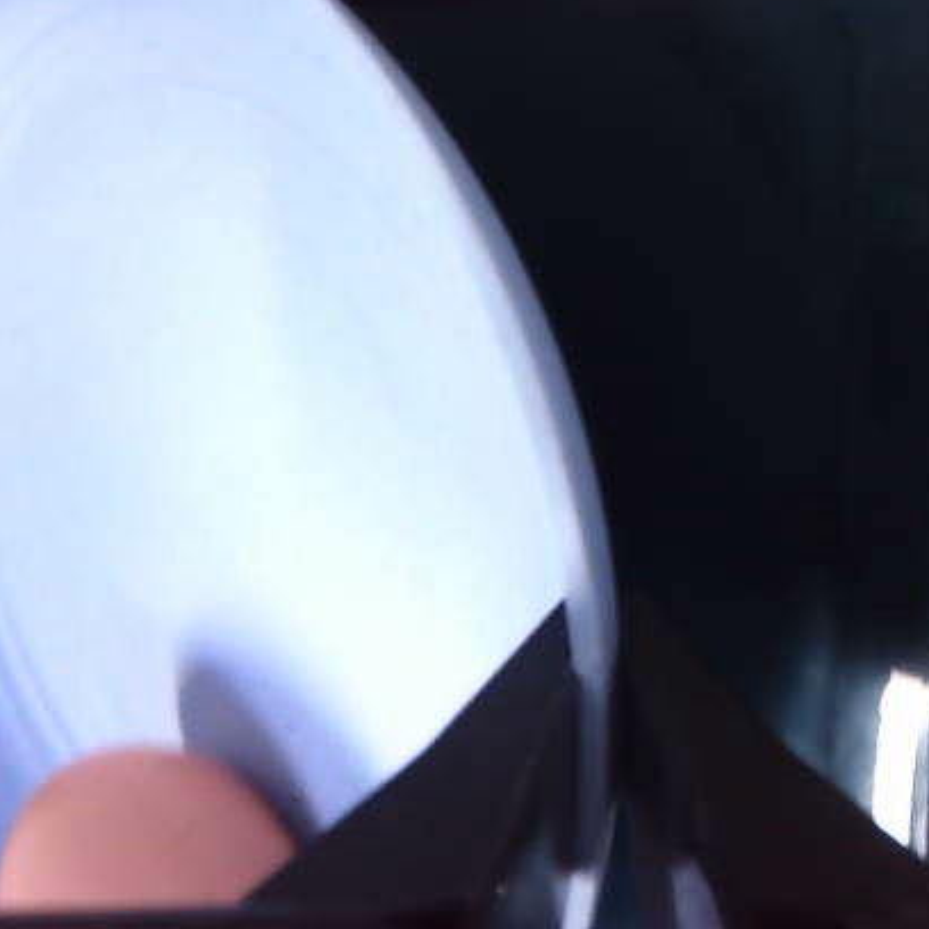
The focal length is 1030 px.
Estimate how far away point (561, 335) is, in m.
0.140
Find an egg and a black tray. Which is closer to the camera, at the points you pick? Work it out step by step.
Egg: at (137, 827), depth ≈ 16.4 cm
Black tray: at (709, 69), depth ≈ 12.2 cm
Depths: 12.2 < 16.4
Closer: black tray
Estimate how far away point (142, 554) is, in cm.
18.8
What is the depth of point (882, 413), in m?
0.118
